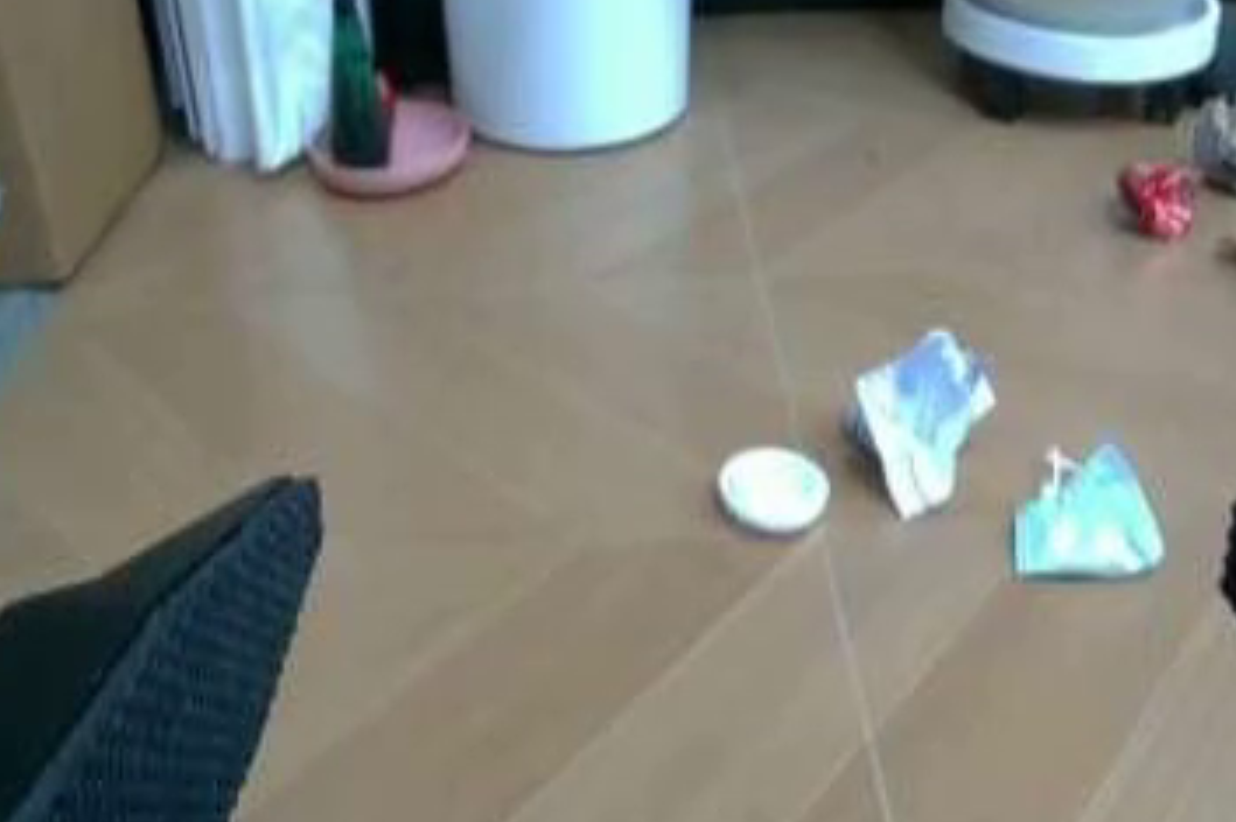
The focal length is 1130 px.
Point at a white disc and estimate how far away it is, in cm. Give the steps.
Pixel: (772, 484)
Edge pixels: (719, 491), (828, 491)
Size in the image = 828 − 719 = 109 px
Physical size ≈ 9.3 cm
Depth = focal length × physical size ÷ size in the image = 1130 × 9.3 ÷ 109 = 96.4 cm
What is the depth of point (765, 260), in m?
1.308
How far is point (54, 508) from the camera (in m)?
0.976
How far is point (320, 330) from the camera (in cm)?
119.4
